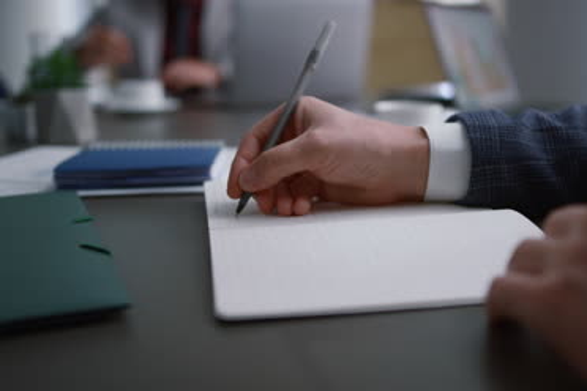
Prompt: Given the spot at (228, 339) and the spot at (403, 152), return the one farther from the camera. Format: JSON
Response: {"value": "spot at (403, 152)"}

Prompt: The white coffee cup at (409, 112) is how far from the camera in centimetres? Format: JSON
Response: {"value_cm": 107.5}

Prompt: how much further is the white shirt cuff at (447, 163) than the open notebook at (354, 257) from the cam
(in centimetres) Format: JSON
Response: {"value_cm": 13.1}

